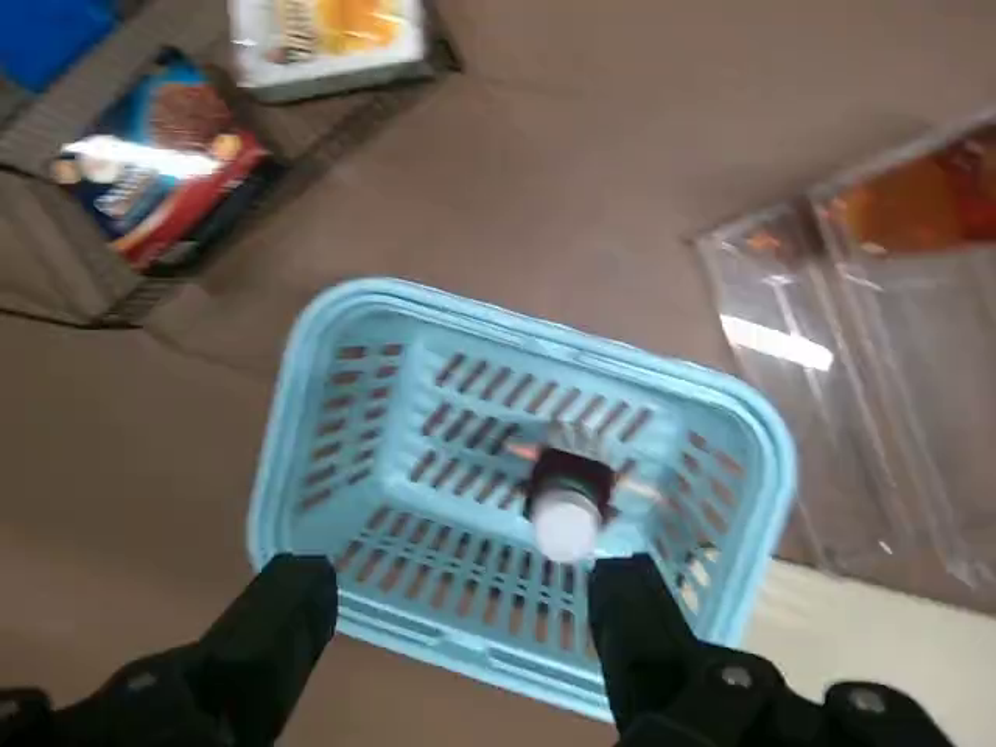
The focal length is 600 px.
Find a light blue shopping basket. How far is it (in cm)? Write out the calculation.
Pixel: (389, 301)
Endpoints: (267, 430), (763, 576)
Apparent size = sqrt((763 - 267)**2 + (576 - 430)**2) = 517 px
Real size ~ 32.2 cm
Depth = focal length * real size / apparent size = 600 * 32.2 / 517 = 37.4 cm
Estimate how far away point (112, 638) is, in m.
0.623
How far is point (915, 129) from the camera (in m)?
0.490
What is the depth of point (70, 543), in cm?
61.8
